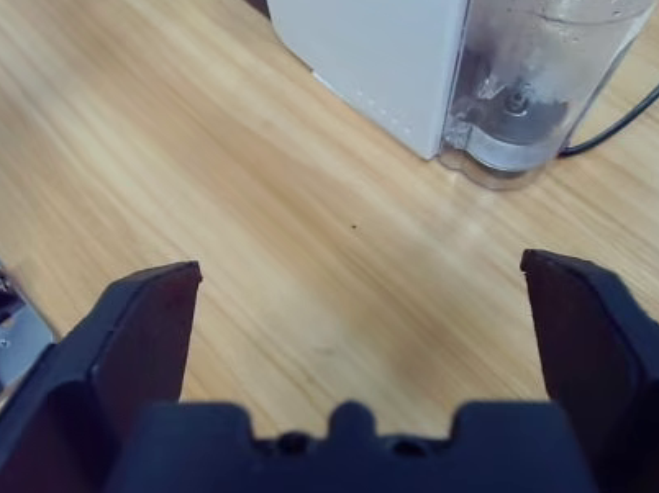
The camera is 12.1 inches above the tabletop.
